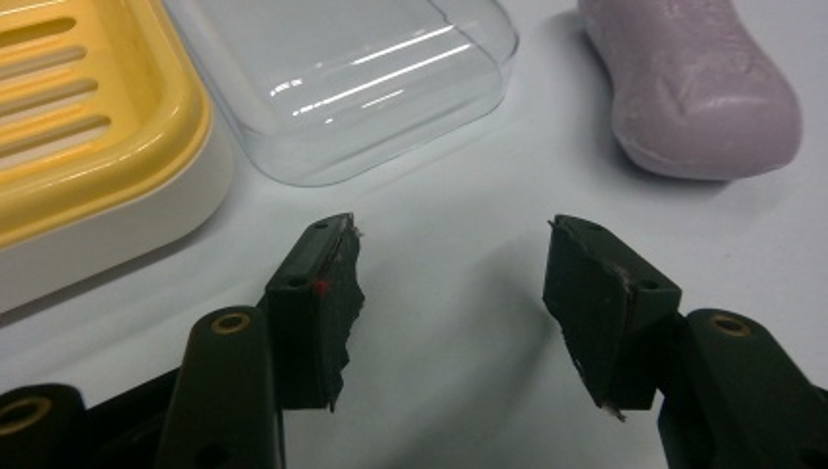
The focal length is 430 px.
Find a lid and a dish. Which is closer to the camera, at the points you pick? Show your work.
Lid: at (342, 67), depth: about 15.2 cm
Dish: at (88, 118), depth: about 12.3 cm
Compare the depths: 12.3 < 15.2
Closer to the camera: dish
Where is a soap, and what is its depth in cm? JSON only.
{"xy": [692, 88], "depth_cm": 11.2}
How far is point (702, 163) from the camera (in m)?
0.113
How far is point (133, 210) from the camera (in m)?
0.092
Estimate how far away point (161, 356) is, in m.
0.100
